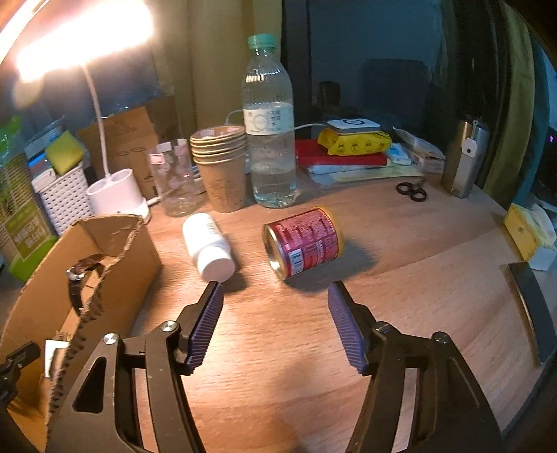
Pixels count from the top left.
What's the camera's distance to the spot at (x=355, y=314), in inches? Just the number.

3.4

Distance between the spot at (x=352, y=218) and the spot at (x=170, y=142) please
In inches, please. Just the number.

11.4

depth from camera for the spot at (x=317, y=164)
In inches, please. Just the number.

14.5

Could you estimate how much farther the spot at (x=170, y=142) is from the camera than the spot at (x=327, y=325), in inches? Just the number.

4.7

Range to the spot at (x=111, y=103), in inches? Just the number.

11.6

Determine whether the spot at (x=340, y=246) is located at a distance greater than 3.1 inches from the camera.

Yes

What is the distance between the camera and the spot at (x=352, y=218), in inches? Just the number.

10.8

